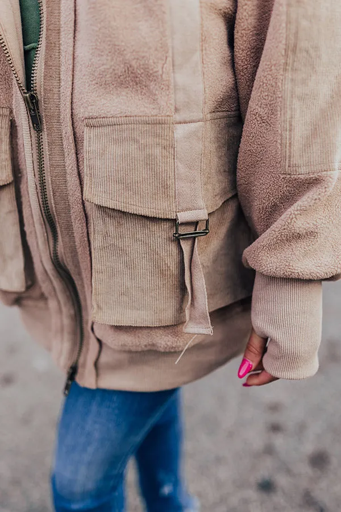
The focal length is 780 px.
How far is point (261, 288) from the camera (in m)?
0.767
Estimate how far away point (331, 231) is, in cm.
73.3
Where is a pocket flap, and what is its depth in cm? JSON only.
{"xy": [152, 162], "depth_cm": 71.5}
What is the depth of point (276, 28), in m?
0.676
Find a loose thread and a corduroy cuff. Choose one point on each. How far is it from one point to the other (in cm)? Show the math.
Loose thread: at (185, 349), depth ≈ 79.2 cm
Corduroy cuff: at (288, 324), depth ≈ 75.0 cm
Difference in the image plane ≈ 10.3 cm
Depth difference = 79.2 − 75.0 = 4.2 cm
Straight-line distance = √(difference in the image plane² + depth difference²) = √(10.3² + 4.2²) = 11.1 cm
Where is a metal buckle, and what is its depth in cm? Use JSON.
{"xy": [191, 232], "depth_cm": 73.7}
